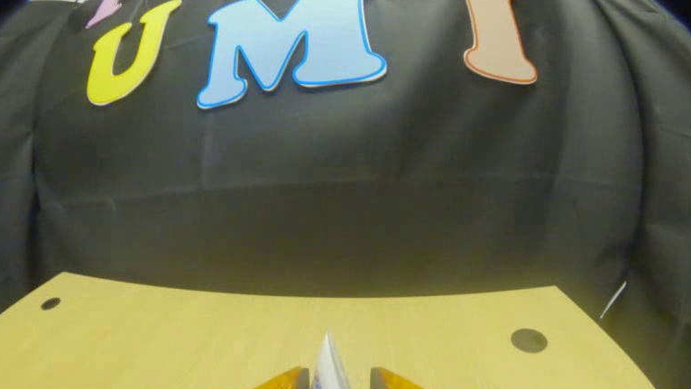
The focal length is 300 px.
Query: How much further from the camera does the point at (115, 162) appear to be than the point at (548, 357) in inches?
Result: About 10.0 inches
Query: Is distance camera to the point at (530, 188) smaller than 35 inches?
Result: Yes
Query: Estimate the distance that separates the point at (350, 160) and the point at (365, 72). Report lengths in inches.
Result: About 6.6 inches
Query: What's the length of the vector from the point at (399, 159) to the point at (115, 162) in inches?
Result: About 23.7 inches
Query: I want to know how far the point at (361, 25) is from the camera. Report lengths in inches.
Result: About 16.8 inches
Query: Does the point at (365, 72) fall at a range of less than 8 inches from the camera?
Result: No
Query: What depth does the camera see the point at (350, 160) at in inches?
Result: About 18.2 inches
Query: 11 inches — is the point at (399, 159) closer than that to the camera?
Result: No
